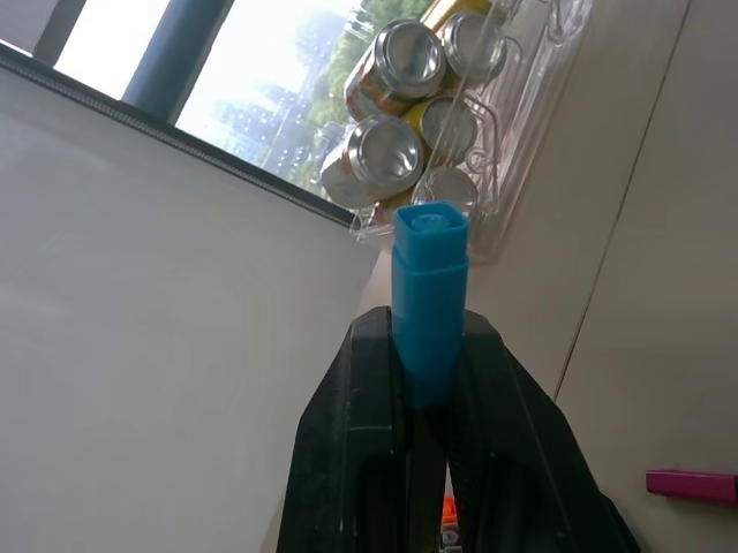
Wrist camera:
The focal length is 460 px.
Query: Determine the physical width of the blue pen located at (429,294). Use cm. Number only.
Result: 1.1
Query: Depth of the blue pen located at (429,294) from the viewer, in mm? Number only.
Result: 67
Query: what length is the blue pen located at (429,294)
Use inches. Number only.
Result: 1.3
